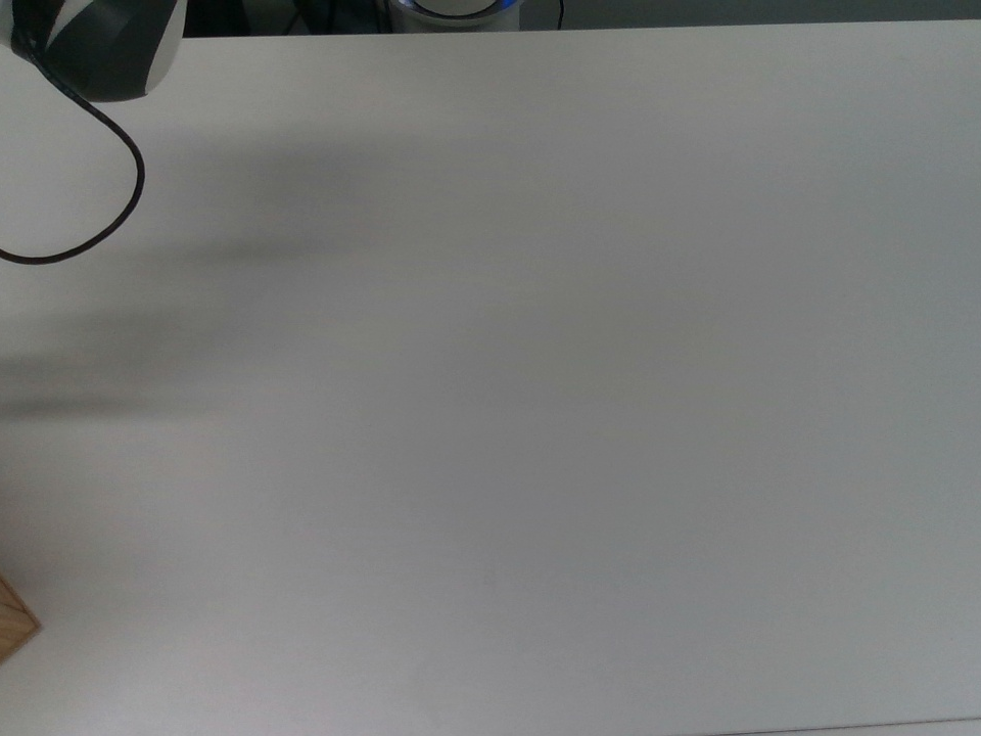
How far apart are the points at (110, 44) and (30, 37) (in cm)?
5.1
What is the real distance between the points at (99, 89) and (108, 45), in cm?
3.5
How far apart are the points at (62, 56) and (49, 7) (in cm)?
3.1
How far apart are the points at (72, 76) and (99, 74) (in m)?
0.022
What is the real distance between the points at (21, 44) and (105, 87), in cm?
5.4
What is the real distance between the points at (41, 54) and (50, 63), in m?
0.007
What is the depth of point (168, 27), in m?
0.600
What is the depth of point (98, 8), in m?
0.571
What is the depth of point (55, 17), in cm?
56.8
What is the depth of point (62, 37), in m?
0.575
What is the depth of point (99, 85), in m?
0.599
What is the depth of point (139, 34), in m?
0.584
